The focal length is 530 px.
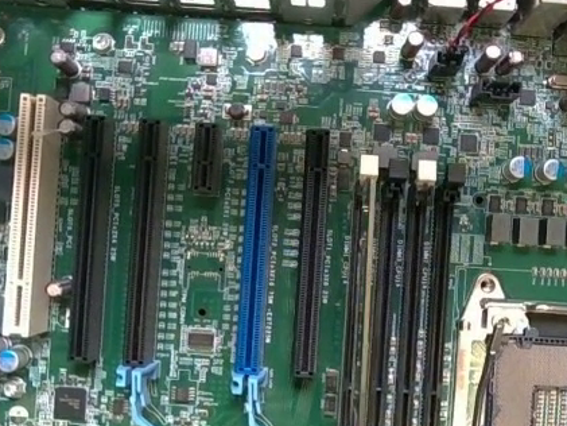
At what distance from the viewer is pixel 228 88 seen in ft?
0.682

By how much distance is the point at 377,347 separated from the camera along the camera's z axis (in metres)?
0.195

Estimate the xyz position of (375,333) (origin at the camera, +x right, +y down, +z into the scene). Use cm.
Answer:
(3.5, 4.5, 19.6)

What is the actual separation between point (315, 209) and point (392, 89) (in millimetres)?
56

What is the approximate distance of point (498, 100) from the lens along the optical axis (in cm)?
19.8

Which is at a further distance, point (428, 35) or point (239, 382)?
point (428, 35)

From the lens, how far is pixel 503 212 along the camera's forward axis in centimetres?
19.8

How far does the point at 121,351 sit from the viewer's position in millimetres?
201

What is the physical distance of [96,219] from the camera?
0.203 meters

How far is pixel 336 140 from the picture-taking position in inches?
8.04

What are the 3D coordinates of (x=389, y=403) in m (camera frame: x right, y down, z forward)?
(0.040, 0.072, 0.193)

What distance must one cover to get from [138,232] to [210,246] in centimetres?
2.7

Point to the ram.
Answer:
(365,321)

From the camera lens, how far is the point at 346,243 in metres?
0.201

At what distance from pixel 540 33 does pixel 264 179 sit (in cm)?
12.0

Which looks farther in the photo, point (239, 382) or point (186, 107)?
point (186, 107)

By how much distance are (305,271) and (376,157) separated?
0.050 m

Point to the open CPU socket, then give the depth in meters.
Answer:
(554, 402), 0.191 meters
